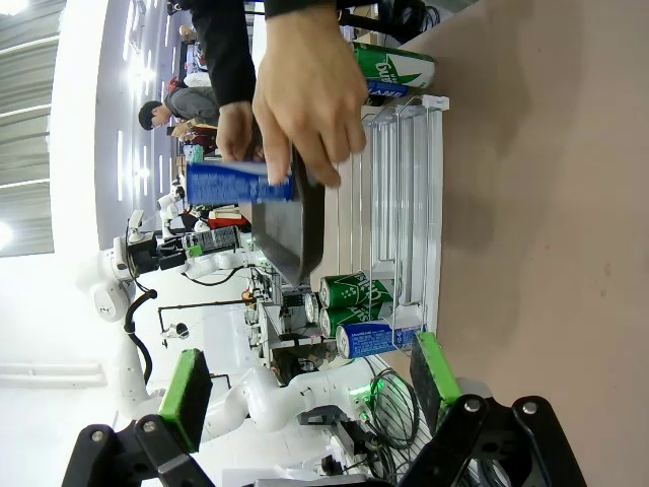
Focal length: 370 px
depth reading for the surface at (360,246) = 0.795 m
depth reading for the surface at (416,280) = 0.576 m
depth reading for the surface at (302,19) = 0.278 m
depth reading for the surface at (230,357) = 3.049 m
